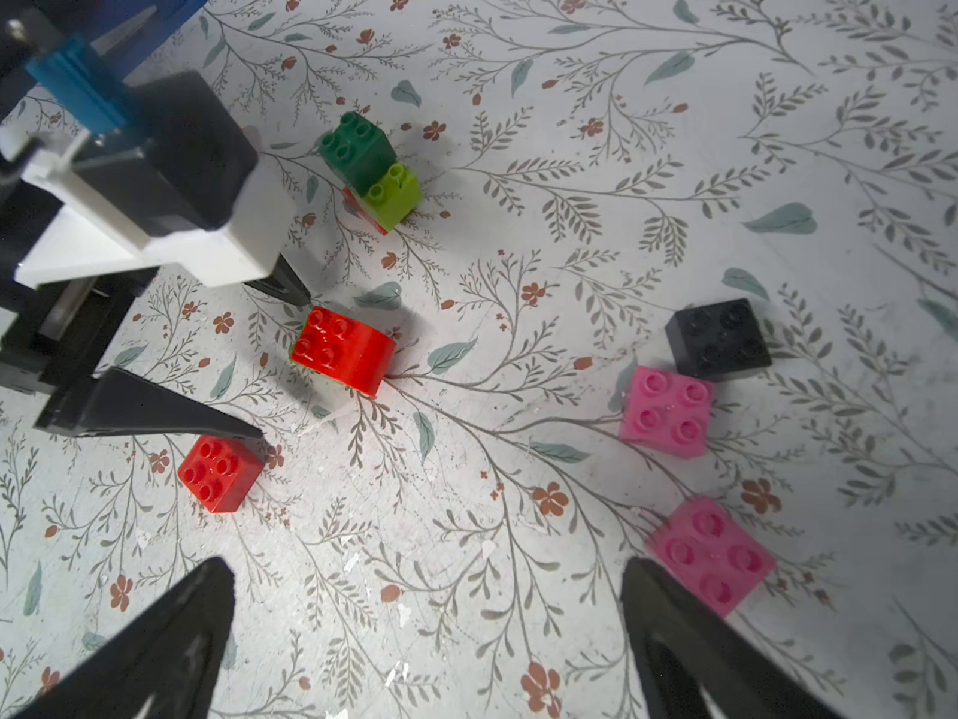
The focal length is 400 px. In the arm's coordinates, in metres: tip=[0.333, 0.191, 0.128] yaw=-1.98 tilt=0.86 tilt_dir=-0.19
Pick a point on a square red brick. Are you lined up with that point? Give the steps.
Square red brick: at (218, 474)
Going straight down, the gripper lands at: (490, 550)
Error right in the picture ≈ -0.153 m
Error up in the picture ≈ 0.034 m
Picture right, in the arm's axes = (cos(yaw), sin(yaw)) = (cos(-1.98), sin(-1.98)) = (-0.398, -0.917)
Picture up, in the arm's axes = (-sin(yaw), cos(yaw)) = (0.917, -0.398)
Move = error right × picture right + error up × picture up = -0.153 × (-0.398, -0.917) + 0.034 × (0.917, -0.398) = (0.092, 0.127) m
Target = tip + move = (0.333, 0.191) + (0.092, 0.127) = (0.425, 0.318) m
Distance to move = √(0.092² + 0.127²) = 0.157 m
Lined up (within 0.02 m)? 0.157 ≥ 0.02, so no
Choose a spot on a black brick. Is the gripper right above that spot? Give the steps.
Black brick: at (718, 340)
Going straight down, the gripper lands at: (490, 550)
Error right in the picture ≈ 0.112 m
Error up in the picture ≈ 0.087 m
Picture right, in the arm's axes = (cos(yaw), sin(yaw)) = (cos(-1.98), sin(-1.98)) = (-0.398, -0.917)
Picture up, in the arm's axes = (-sin(yaw), cos(yaw)) = (0.917, -0.398)
Move = error right × picture right + error up × picture up = 0.112 × (-0.398, -0.917) + 0.087 × (0.917, -0.398) = (0.035, -0.137) m
Target = tip + move = (0.333, 0.191) + (0.035, -0.137) = (0.368, 0.054) m
Distance to move = √(0.035² + (-0.137)²) = 0.141 m
Lined up (within 0.02 m)? 0.141 ≥ 0.02, so no
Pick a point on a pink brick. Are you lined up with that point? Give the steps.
Pink brick: at (709, 561)
Going straight down, the gripper lands at: (490, 550)
Error right in the picture ≈ 0.090 m
Error up in the picture ≈ 0.000 m
Picture right, in the arm's axes = (cos(yaw), sin(yaw)) = (cos(-1.98), sin(-1.98)) = (-0.398, -0.917)
Picture up, in the arm's axes = (-sin(yaw), cos(yaw)) = (0.917, -0.398)
Move = error right × picture right + error up × picture up = 0.090 × (-0.398, -0.917) + 0.000 × (0.917, -0.398) = (-0.036, -0.083) m
Target = tip + move = (0.333, 0.191) + (-0.036, -0.083) = (0.297, 0.108) m
Distance to move = √((-0.036)² + (-0.083)²) = 0.090 m
Lined up (within 0.02 m)? 0.090 ≥ 0.02, so no
